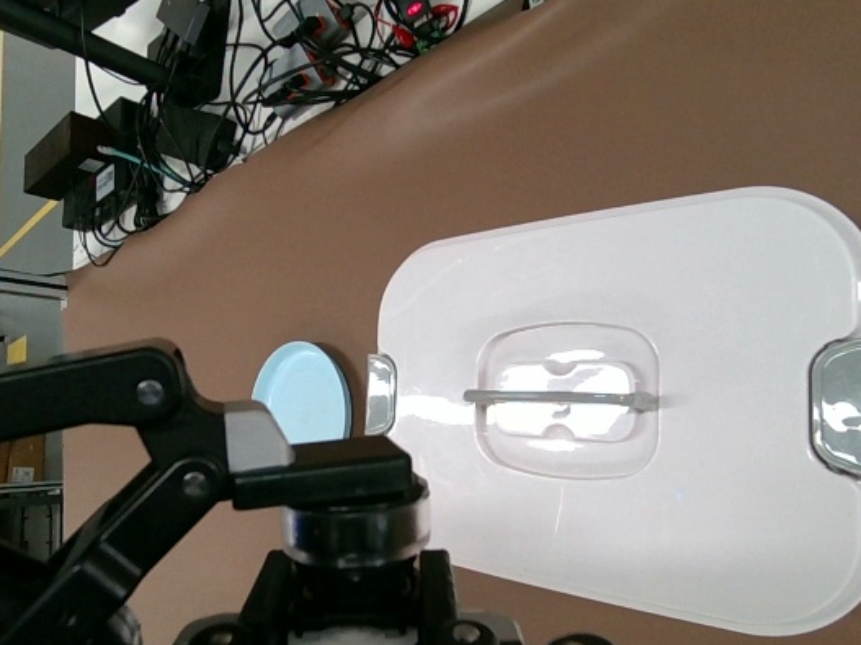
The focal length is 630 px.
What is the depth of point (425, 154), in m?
0.692
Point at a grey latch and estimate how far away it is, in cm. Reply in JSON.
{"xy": [858, 440], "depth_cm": 29.4}
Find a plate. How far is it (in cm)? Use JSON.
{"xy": [303, 387], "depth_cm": 76.6}
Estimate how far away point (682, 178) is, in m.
0.511
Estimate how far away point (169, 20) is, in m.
1.005
